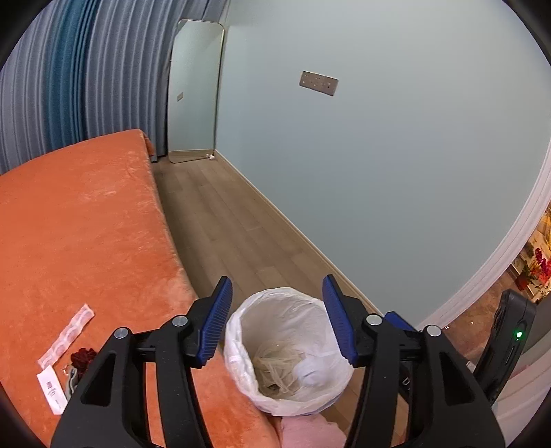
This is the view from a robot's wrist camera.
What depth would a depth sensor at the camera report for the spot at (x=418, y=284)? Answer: roughly 0.761m
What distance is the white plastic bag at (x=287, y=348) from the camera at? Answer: roughly 0.500m
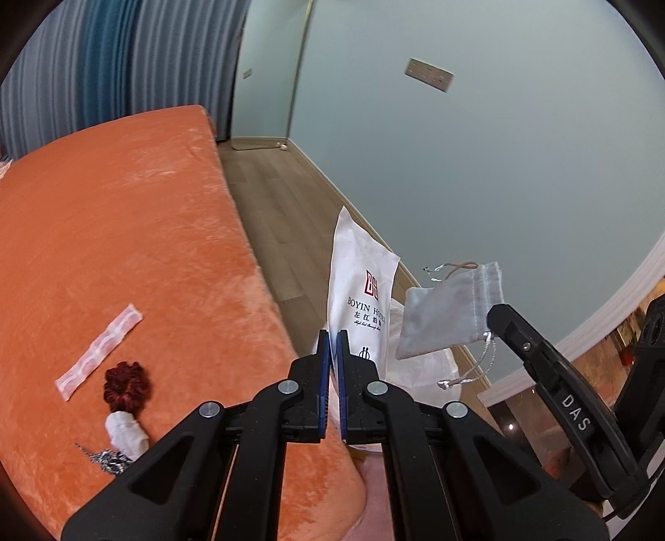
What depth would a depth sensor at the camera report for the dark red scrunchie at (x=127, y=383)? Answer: roughly 0.248m
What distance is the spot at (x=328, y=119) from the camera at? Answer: roughly 1.444m
